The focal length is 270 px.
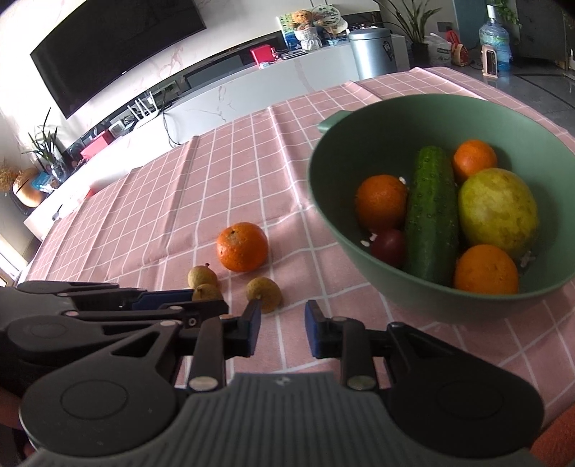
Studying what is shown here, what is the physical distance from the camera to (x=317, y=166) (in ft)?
0.55

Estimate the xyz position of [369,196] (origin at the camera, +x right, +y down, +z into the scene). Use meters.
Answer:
(0.061, -0.032, 0.183)

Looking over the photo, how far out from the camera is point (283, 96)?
1.51 m

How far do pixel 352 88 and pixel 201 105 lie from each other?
1.32m

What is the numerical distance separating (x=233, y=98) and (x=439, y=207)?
163.1cm

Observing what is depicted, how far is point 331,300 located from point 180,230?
0.671 ft

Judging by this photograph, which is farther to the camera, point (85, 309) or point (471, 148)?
point (471, 148)

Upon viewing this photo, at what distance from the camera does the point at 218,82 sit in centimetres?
147.5

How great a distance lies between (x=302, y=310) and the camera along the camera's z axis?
190 millimetres

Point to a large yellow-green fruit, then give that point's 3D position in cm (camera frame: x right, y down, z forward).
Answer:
[498,210], at (12.9, -1.9, 12.4)

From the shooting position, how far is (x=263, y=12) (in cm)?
127.2

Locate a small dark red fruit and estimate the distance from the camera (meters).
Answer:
(388, 245), 0.168 meters

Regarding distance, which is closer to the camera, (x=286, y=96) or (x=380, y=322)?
(x=380, y=322)

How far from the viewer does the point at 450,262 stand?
0.13 meters

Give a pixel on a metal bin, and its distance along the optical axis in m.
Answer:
(374,54), 1.159 m

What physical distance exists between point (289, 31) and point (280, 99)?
0.52 meters

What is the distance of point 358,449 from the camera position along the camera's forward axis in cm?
3.6

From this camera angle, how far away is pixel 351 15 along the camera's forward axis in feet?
4.39

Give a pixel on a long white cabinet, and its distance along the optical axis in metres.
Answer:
(252, 96), 1.483 metres

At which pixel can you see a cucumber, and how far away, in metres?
[431, 216], 0.146 metres

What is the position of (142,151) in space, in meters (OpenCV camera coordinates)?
(-0.955, -0.614, 1.570)

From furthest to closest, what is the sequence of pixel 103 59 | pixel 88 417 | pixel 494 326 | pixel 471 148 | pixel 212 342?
pixel 103 59 > pixel 471 148 > pixel 494 326 > pixel 212 342 > pixel 88 417

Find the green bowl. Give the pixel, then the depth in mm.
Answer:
(330, 187), 173 mm
